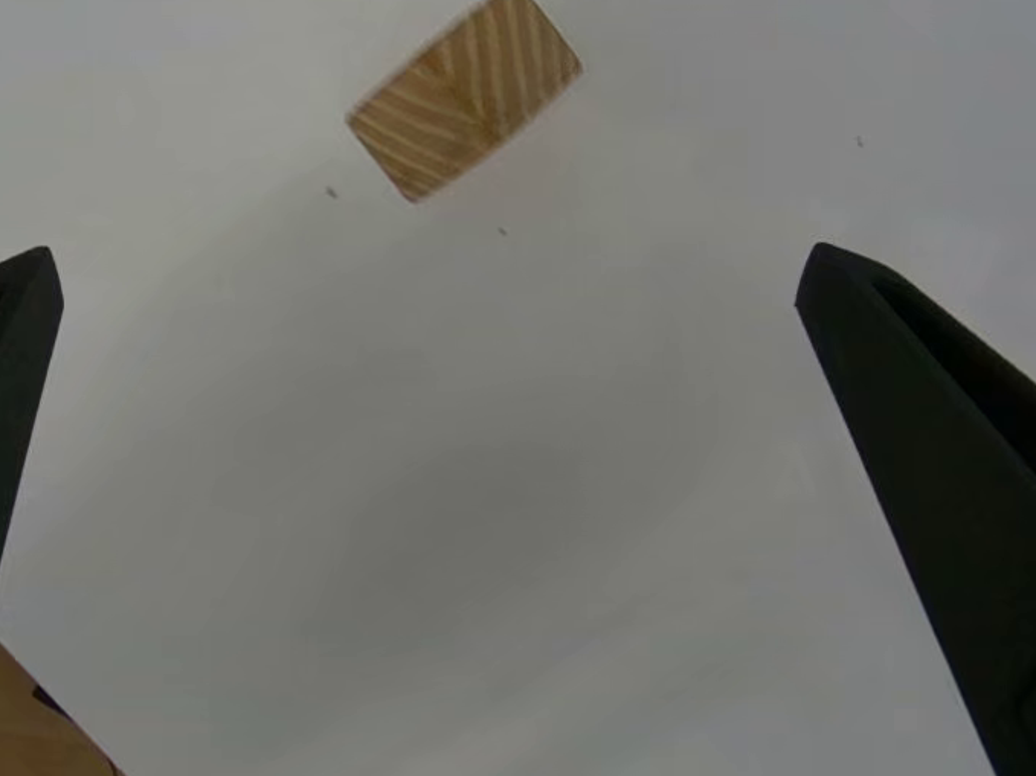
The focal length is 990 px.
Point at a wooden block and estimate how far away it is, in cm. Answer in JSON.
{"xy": [496, 67], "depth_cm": 20.2}
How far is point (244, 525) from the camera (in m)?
0.249
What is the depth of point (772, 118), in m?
0.214
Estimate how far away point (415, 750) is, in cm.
26.1
